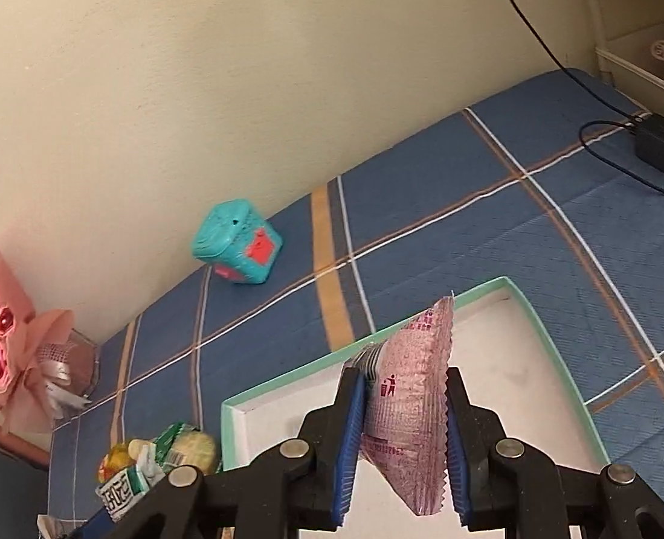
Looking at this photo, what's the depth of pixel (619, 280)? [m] 0.226 metres
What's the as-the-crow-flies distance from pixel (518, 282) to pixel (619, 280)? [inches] 3.4 inches
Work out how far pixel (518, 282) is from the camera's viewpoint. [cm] 27.7 centimetres
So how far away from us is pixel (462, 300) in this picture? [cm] 27.4 centimetres
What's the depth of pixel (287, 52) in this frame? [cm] 41.0 centimetres
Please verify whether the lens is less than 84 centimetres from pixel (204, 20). Yes
